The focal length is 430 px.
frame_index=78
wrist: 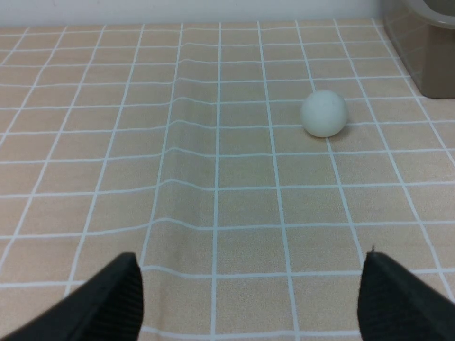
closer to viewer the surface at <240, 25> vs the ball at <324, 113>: The ball at <324, 113>.
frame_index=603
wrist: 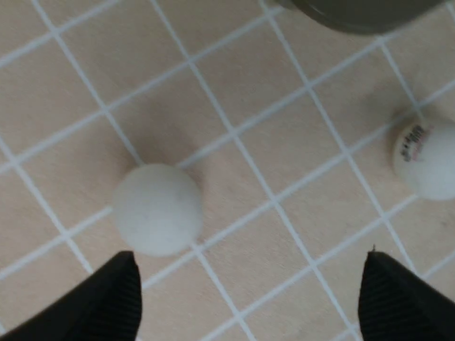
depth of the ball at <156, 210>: 17 centimetres.
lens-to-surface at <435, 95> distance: 23 centimetres.
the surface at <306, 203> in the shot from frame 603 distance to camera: 22 centimetres.
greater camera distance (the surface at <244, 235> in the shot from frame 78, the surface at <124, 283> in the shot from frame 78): The surface at <244, 235> in the shot from frame 78.
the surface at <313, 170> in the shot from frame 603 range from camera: 22 centimetres.
